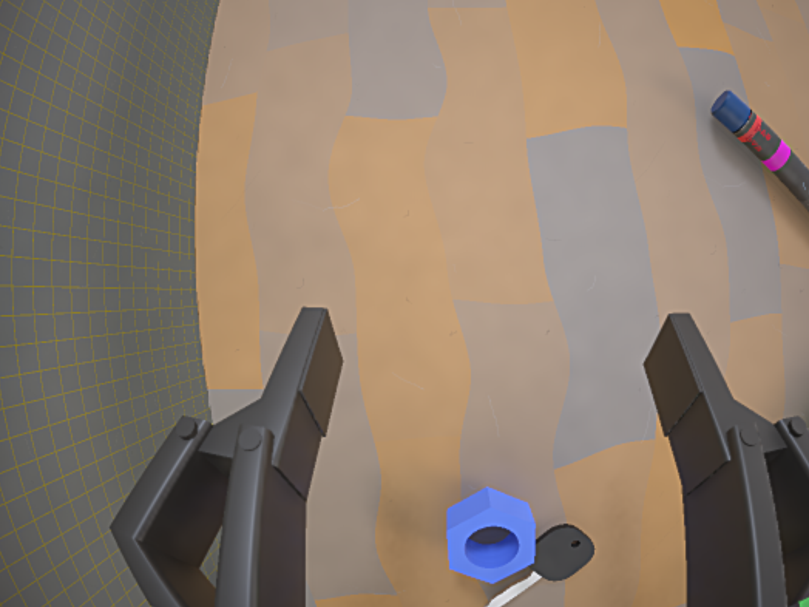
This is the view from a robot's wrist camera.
- How much farther forward along the gripper's pointing direction is the marker than the fingertips? Tell me briefly.
- 7.2 centimetres or so.
- Where does the key sit, left or right, with respect to the gripper? Tell me briefly.
- For the key, it's right.
- How far does the arm still need to advance before the fingertips are even with point <473, 348>? Tell me briefly.
- 3.0 centimetres from the fingertips.
- does the gripper's pointing line pass within 2.4 centimetres of point <357, 189>
- nope
- how far left or right do the fingers have to go to be in line with the marker
Tell me briefly.
- From here, 13.9 centimetres to the right.
